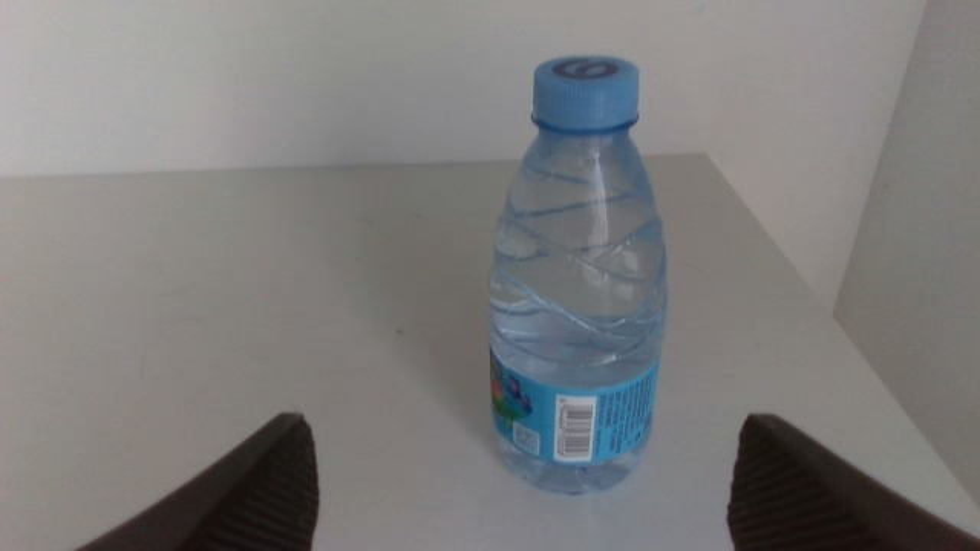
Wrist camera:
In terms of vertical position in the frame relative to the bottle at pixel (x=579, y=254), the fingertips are further down.
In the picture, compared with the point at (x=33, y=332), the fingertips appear lower.
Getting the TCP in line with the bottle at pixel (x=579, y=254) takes 2 cm right and 1 cm up.
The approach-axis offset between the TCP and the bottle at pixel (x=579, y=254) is 10 cm.
